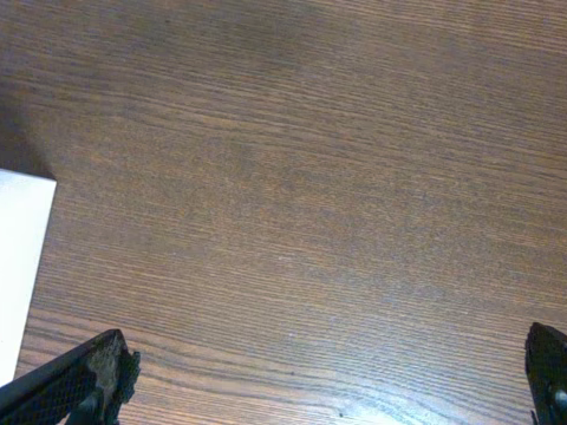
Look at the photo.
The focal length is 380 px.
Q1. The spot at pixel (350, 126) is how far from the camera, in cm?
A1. It's about 26.5 cm away.

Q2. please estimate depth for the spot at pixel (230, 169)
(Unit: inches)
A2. It's roughly 10.5 in from the lens.

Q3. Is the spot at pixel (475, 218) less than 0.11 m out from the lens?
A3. no

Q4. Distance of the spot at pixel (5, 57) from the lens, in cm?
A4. 27.8 cm.

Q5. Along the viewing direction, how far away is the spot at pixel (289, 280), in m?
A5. Around 0.260 m.

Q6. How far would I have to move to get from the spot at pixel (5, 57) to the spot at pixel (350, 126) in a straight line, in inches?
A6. They're about 9.6 in apart.

